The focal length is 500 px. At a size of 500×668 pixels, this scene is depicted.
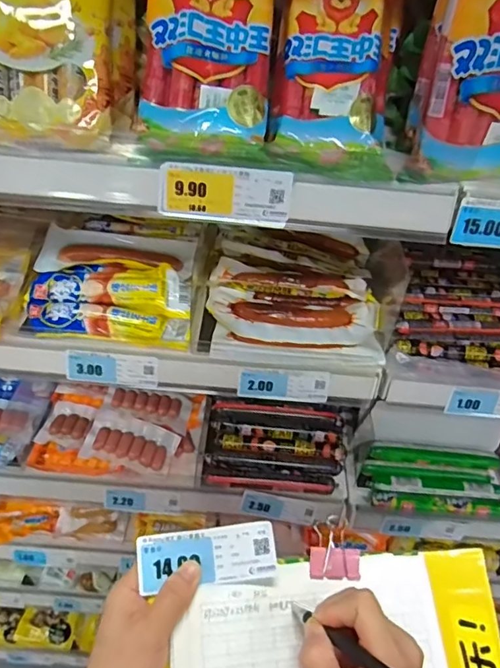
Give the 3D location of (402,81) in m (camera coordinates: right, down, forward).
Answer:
(0.136, -0.225, 0.441)

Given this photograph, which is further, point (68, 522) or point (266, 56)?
point (68, 522)

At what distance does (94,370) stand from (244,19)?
0.371 metres

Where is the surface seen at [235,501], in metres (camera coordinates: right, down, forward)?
(-0.019, 0.217, 0.654)

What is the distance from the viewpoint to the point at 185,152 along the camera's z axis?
1.261 ft

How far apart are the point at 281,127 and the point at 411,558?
0.356 meters

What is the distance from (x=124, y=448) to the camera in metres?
0.655

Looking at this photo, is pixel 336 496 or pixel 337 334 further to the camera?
pixel 336 496

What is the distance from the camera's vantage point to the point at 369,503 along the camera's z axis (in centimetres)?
65.6

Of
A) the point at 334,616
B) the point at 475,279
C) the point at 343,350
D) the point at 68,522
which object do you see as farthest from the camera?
the point at 68,522

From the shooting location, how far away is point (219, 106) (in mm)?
372

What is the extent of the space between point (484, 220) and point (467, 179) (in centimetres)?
3.6

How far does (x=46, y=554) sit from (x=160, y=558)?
1.825 feet

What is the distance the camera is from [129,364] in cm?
54.9

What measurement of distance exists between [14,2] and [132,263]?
0.301m

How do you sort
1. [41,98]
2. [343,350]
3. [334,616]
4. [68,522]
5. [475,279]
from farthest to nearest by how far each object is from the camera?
[68,522]
[475,279]
[343,350]
[41,98]
[334,616]

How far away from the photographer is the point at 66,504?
2.760 ft

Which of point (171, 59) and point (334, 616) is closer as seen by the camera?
point (334, 616)

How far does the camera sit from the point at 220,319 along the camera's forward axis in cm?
55.9

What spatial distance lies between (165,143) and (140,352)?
23.5 centimetres

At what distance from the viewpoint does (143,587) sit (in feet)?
1.164

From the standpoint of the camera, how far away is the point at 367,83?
1.240 ft

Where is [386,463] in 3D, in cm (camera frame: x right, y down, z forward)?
(18.3, 17.3, 68.1)
